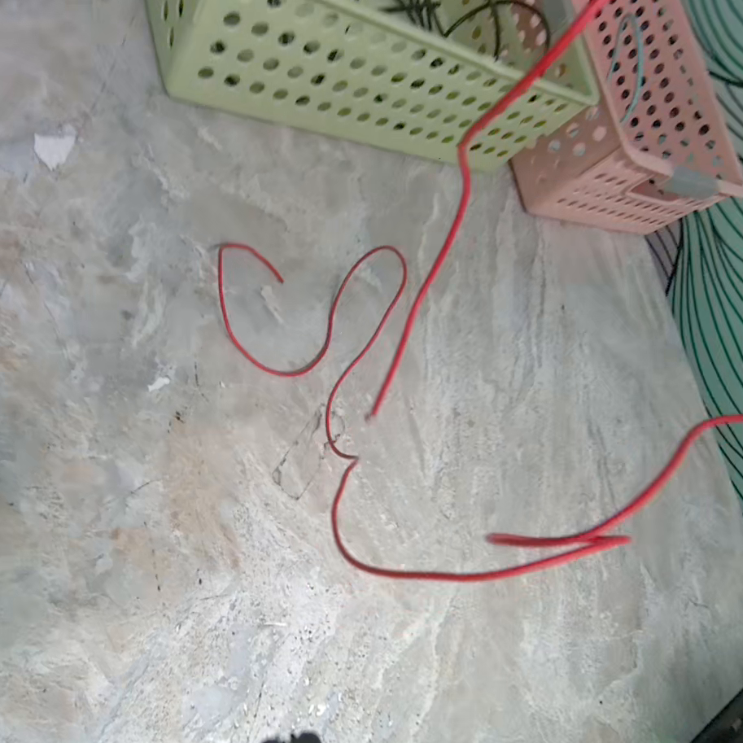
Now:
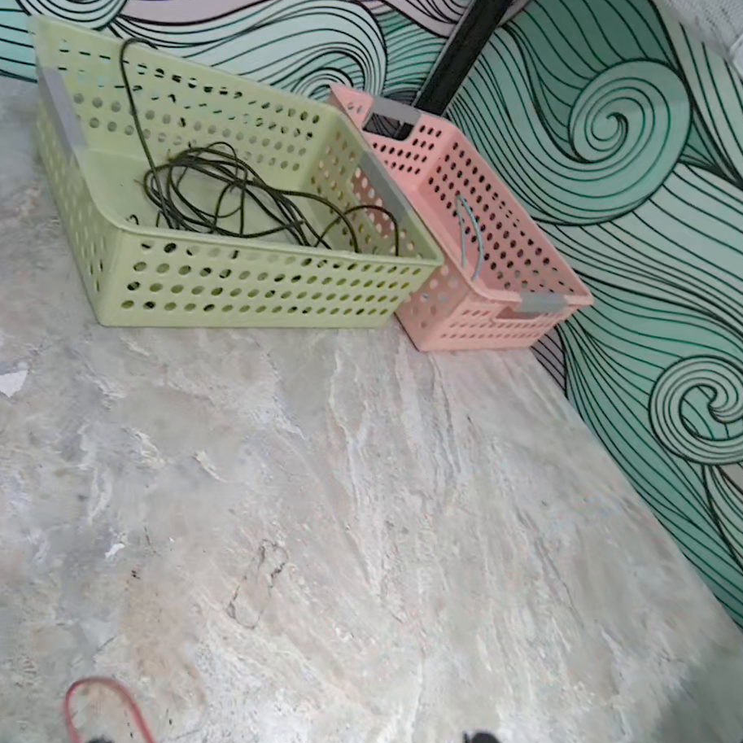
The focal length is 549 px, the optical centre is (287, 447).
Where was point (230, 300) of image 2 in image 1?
[330, 96]
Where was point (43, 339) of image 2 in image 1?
[96, 99]
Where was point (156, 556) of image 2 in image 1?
[204, 400]
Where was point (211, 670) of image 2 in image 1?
[249, 535]
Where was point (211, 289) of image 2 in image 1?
[312, 74]
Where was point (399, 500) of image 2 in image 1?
[472, 387]
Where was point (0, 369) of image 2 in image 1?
[42, 128]
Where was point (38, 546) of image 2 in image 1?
[74, 363]
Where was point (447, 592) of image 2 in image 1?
[499, 497]
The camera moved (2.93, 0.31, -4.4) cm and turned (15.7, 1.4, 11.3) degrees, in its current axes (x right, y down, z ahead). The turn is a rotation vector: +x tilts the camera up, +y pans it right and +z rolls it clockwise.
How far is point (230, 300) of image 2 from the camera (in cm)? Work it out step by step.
Match in image 1: (330, 96)
Lens distortion: small, but non-square pixels can throw off triangulation
Depth ≈ 39.6 cm
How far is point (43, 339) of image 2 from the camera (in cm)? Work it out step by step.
Match in image 1: (96, 99)
Lens distortion: small, but non-square pixels can throw off triangulation
Depth ≈ 34.4 cm
